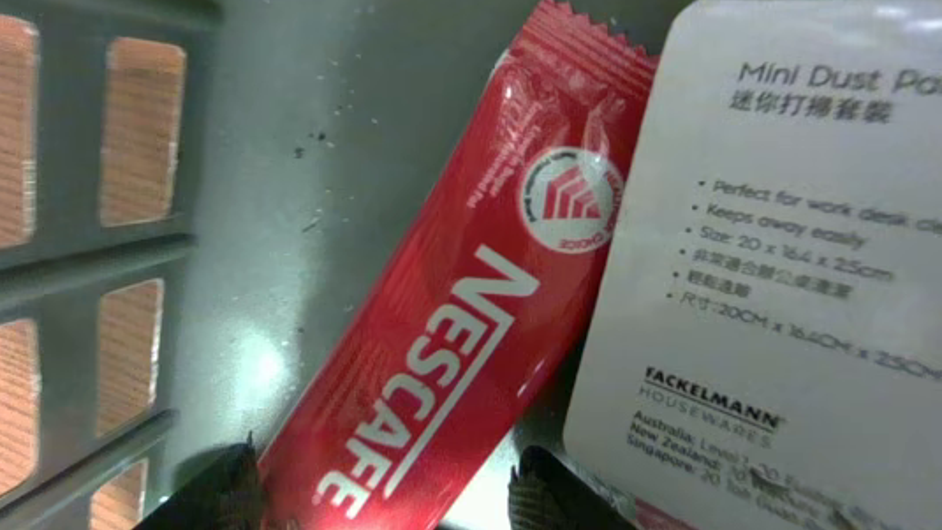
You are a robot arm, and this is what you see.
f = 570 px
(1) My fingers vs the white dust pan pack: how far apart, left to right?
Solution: The lateral shift required before the jaws line up with the white dust pan pack is 43 mm to the right.
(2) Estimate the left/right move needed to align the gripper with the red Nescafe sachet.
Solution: The left/right displacement of the red Nescafe sachet relative to the tool tip is 13 mm to the right.
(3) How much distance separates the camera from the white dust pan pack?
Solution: As far as I can tell, the white dust pan pack is 62 mm from the camera.
